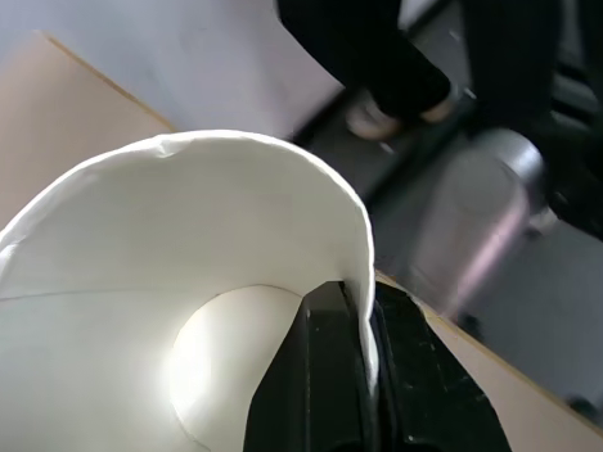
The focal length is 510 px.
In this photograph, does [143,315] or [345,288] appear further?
[143,315]

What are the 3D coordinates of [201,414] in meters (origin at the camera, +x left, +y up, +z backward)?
(0.027, -0.051, -0.134)

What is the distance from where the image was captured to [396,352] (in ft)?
0.219

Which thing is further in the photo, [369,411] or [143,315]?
[143,315]

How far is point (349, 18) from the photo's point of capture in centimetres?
88.0

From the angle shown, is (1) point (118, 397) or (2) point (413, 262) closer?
(1) point (118, 397)

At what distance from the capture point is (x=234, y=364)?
137 mm

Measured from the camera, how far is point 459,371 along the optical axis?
65 millimetres

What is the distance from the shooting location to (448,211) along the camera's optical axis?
18.12 inches

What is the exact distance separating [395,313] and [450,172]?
40.3 centimetres

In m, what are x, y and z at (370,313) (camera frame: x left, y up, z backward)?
(-0.010, -0.013, -0.073)

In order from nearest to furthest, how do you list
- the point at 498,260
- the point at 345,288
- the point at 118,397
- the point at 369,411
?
1. the point at 369,411
2. the point at 345,288
3. the point at 118,397
4. the point at 498,260

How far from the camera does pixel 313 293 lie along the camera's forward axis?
0.262ft

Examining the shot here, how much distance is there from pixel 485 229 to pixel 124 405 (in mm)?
380

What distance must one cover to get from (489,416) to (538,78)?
0.962 meters

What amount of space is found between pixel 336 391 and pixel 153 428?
0.268 feet

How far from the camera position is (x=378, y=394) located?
65mm

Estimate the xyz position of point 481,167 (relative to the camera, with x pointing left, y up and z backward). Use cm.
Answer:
(-14.9, 4.8, -42.3)

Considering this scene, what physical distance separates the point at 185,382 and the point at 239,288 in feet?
0.098

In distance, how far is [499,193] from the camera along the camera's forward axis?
41.9cm

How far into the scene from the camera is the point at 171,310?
0.133m

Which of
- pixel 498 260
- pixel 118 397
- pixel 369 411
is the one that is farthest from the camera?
pixel 498 260
